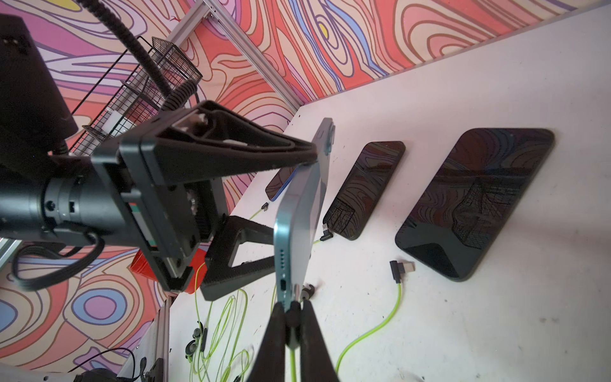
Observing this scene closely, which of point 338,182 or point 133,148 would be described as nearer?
point 133,148

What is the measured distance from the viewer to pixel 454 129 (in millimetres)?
264

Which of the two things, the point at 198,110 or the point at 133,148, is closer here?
the point at 133,148

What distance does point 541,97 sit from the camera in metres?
0.213

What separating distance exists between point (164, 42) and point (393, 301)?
61.6 centimetres

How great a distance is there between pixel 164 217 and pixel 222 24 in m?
0.714

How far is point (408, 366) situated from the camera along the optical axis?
176 millimetres

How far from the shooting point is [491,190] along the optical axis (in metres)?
0.194

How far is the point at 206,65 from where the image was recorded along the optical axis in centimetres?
63.9

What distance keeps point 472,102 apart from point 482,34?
14.7cm

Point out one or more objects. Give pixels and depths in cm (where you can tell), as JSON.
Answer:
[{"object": "port", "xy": [282, 284], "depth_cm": 9.3}, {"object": "held phone", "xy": [298, 215]}, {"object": "mid phone", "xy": [367, 188], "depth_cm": 30.5}, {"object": "loose plug", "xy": [398, 269], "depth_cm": 21.6}, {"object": "bent plug", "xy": [325, 235], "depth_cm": 31.5}]

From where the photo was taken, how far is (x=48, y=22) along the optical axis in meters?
0.475

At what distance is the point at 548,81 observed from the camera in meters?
0.217

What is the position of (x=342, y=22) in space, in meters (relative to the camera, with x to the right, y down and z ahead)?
(0.101, -0.330, 0.448)

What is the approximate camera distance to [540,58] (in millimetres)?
235

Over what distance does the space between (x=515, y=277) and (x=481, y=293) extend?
0.025m

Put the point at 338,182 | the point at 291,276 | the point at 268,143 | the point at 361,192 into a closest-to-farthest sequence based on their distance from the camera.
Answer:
the point at 291,276 → the point at 268,143 → the point at 361,192 → the point at 338,182

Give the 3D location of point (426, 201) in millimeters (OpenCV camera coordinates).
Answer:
(145, 11, 235)
